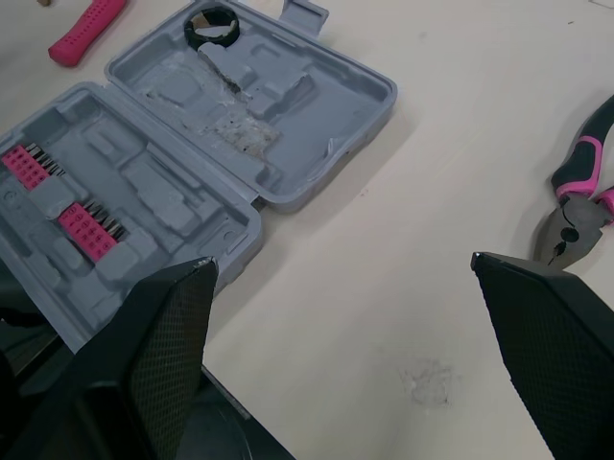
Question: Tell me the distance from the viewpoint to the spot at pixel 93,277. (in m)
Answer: 0.218 m, roughly.

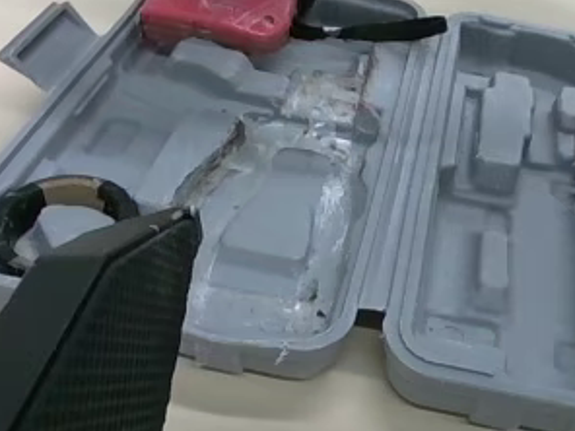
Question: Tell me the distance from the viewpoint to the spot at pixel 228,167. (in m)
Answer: 0.268 m, roughly.

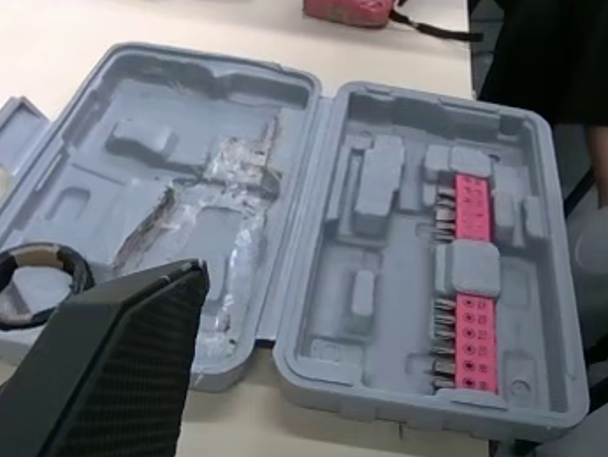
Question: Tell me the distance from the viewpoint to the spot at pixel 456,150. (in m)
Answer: 0.352 m, roughly.

